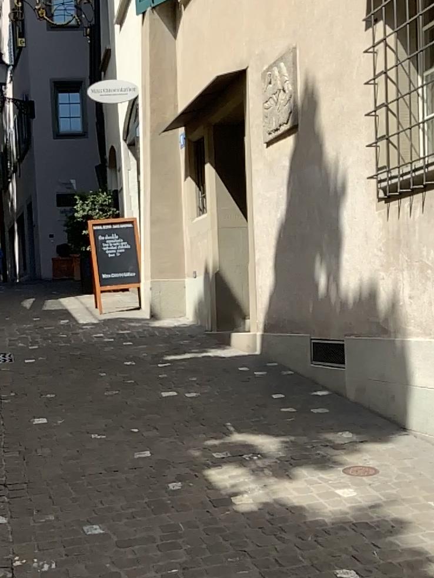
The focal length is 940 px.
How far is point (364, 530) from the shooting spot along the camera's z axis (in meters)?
3.95

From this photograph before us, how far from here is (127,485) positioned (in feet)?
15.3

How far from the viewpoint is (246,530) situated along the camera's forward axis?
13.2ft

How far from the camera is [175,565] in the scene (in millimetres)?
3670
